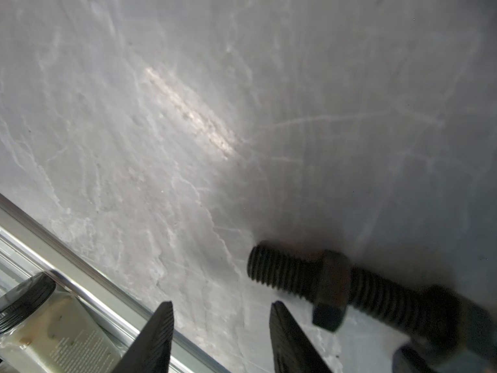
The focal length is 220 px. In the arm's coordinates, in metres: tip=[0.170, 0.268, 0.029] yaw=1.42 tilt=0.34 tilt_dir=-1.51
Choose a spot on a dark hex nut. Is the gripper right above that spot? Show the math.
Dark hex nut: pixel (330, 301)
Where the gripper would land: (230, 279)
Error right in the picture ≈ 0.037 m
Error up in the picture ≈ 0.031 m (as if seen from straight overhead; perspective puts the point's pixel below the landing spot)
Picture right, in the arm's axes = (cos(yaw), sin(yaw)) = (cos(1.42), sin(1.42)) = (0.150, 0.989)
Picture up, in the arm's axes = (-sin(yaw), cos(yaw)) = (-0.989, 0.150)
Move = error right × picture right + error up × picture up = 0.037 × (0.150, 0.989) + 0.031 × (-0.989, 0.150) = (-0.025, 0.041) m
Target = tip + move = (0.170, 0.268) + (-0.025, 0.041) = (0.145, 0.309) m
Distance to move = √((-0.025)² + 0.041²) = 0.048 m
Lined up (within 0.02 m)? 0.048 ≥ 0.02, so no
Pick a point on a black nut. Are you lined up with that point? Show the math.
Black nut: pixel (460, 355)
Where the gripper would land: (230, 279)
Error right in the picture ≈ 0.072 m
Error up in the picture ≈ 0.023 m (as if seen from straight overhead; perspective puts the point's pixel below the landing spot)
Picture right, in the arm's axes = (cos(yaw), sin(yaw)) = (cos(1.42), sin(1.42)) = (0.150, 0.989)
Picture up, in the arm's axes = (-sin(yaw), cos(yaw)) = (-0.989, 0.150)
Move = error right × picture right + error up × picture up = 0.072 × (0.150, 0.989) + 0.023 × (-0.989, 0.150) = (-0.012, 0.075) m
Target = tip + move = (0.170, 0.268) + (-0.012, 0.075) = (0.158, 0.343) m
Distance to move = √((-0.012)² + 0.075²) = 0.076 m
Lined up (within 0.02 m)? 0.076 ≥ 0.02, so no
